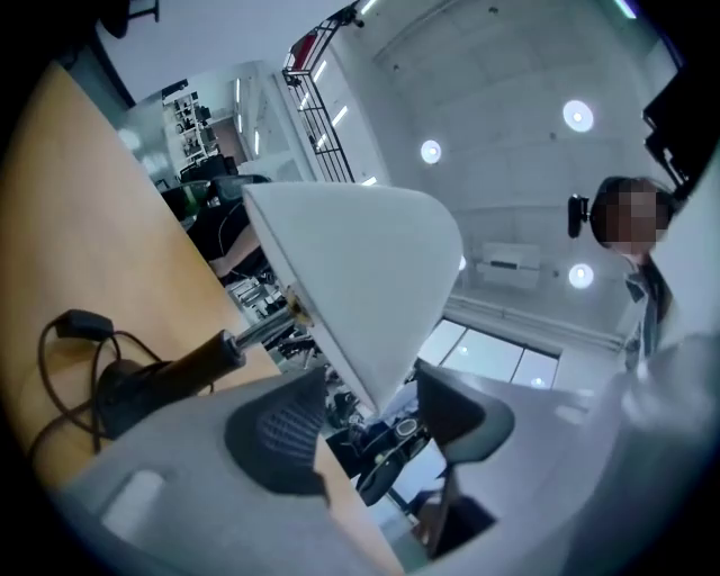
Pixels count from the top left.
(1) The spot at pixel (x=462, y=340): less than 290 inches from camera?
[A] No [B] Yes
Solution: B
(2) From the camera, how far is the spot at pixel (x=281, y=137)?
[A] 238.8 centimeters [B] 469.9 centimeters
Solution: A
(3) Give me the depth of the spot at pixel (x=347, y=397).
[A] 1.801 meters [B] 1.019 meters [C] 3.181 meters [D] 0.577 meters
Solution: C
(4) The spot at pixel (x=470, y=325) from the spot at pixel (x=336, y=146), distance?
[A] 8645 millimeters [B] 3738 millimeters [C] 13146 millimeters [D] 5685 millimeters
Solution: D
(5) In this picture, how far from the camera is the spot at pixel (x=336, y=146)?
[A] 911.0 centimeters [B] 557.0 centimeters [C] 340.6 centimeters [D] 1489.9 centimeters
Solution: C
